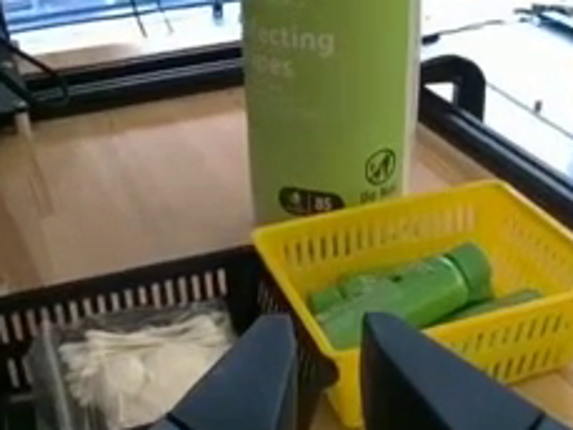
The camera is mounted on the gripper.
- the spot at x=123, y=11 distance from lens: 3.49 metres
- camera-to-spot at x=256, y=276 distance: 0.42 metres
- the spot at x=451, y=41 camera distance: 3.53 metres
